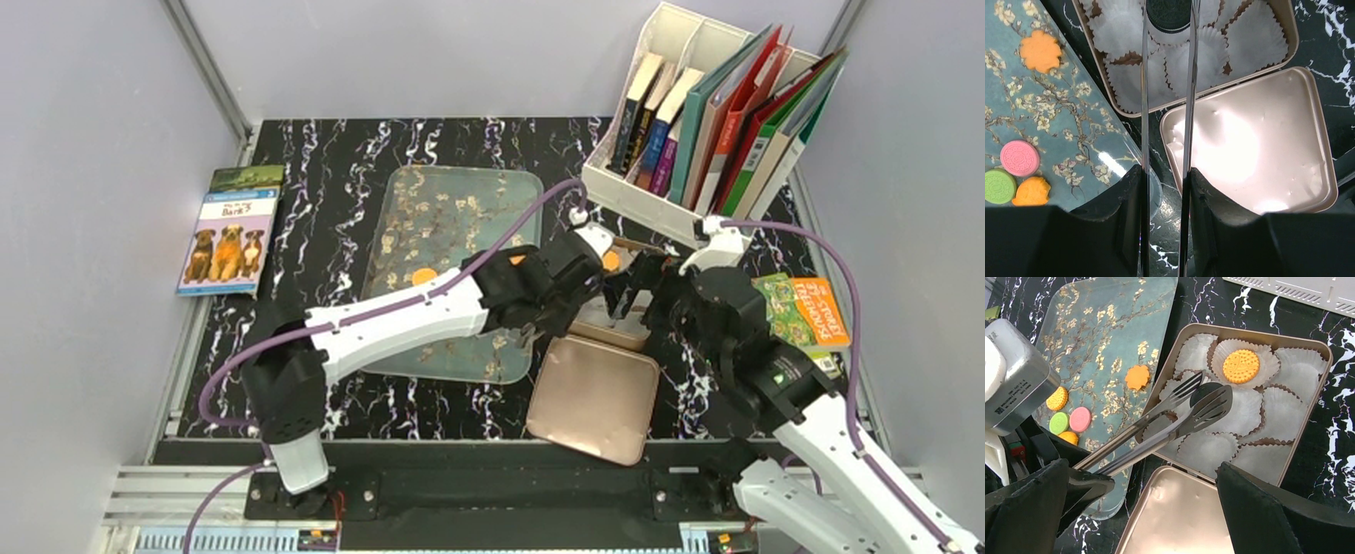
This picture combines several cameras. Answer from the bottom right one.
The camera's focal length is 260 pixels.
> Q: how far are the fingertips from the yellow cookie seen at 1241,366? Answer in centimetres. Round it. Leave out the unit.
26
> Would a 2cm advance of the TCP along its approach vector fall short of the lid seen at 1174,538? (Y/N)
Y
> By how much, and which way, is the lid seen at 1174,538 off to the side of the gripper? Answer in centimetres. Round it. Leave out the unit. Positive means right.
+4
